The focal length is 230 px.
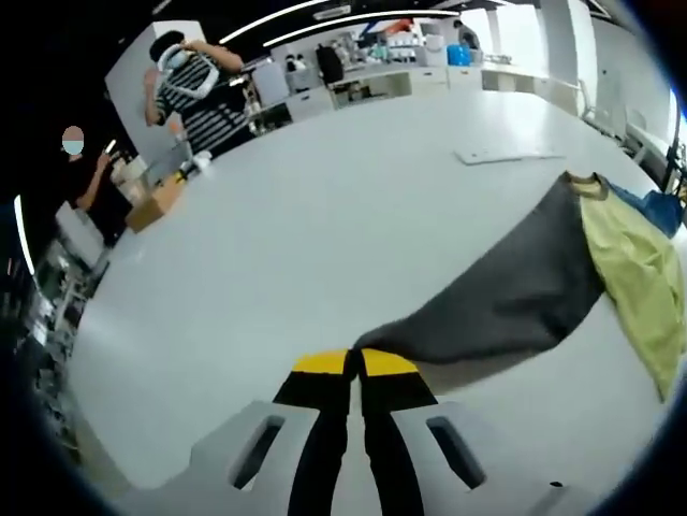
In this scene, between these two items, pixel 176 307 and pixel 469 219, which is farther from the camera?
pixel 176 307

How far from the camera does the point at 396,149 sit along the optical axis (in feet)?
1.366

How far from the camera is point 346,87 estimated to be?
3.690 meters

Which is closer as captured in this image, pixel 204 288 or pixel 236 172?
pixel 204 288

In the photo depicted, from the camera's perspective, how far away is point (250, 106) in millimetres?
1730

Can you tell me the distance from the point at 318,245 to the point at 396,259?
105mm

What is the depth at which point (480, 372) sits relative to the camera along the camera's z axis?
5.84 inches

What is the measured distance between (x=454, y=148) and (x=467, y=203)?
6.80 inches

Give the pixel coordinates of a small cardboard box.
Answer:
(156, 202)

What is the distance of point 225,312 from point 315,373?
0.770 ft

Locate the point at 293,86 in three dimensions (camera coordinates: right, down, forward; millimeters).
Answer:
(-561, -1581, 1695)

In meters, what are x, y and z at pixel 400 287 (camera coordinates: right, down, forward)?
(0.049, 0.035, 0.225)

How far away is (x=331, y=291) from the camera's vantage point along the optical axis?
243mm

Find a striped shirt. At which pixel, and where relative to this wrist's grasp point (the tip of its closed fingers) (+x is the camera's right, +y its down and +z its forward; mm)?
[209, 127], offset (-728, -693, 743)

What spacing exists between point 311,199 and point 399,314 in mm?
248

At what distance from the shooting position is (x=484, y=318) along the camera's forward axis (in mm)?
164

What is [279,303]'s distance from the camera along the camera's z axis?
251mm

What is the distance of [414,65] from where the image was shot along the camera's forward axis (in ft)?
5.759

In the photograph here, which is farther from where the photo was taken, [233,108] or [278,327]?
[233,108]
